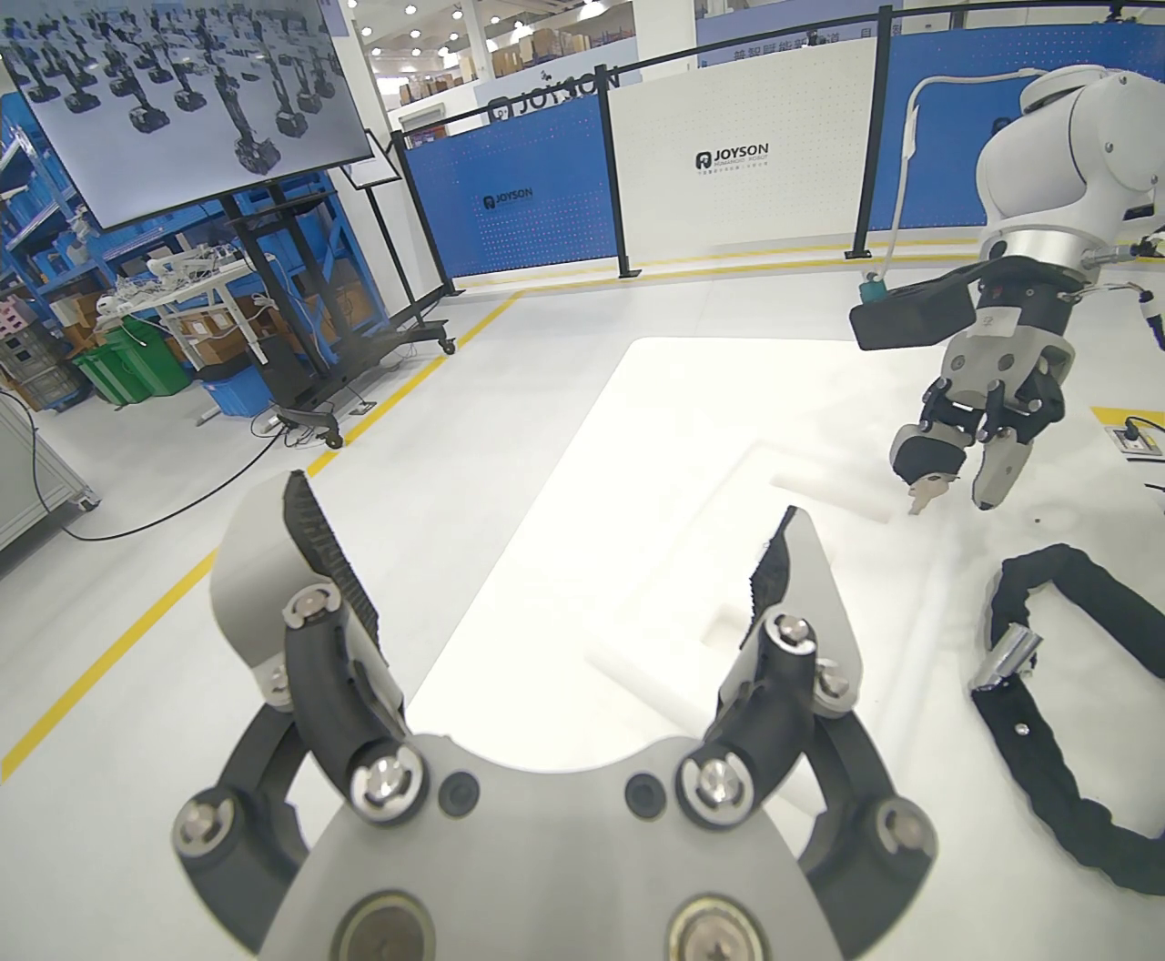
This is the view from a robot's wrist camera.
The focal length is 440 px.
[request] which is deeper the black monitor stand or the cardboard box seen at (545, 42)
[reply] Checking the black monitor stand against the cardboard box seen at (545, 42), the farther from the camera turns out to be the cardboard box.
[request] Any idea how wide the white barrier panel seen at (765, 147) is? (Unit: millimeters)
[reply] The width of the white barrier panel seen at (765, 147) is 916 mm.
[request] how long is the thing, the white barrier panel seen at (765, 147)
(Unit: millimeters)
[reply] The true length of the white barrier panel seen at (765, 147), not its pixel size, is 1339 mm.
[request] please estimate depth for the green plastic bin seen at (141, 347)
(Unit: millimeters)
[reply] The green plastic bin seen at (141, 347) is at a depth of 2923 mm.
